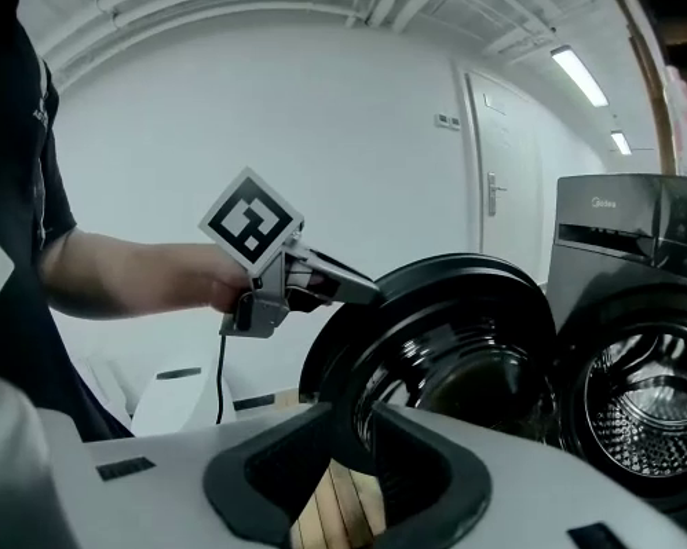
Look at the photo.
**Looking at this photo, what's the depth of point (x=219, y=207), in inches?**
6 inches.

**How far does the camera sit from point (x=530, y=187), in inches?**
58 inches.

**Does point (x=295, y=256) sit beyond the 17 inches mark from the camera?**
No.

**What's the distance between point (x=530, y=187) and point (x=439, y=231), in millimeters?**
1193 millimeters.

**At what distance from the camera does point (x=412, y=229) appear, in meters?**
1.32 meters.

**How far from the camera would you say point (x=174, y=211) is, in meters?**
0.94 meters.

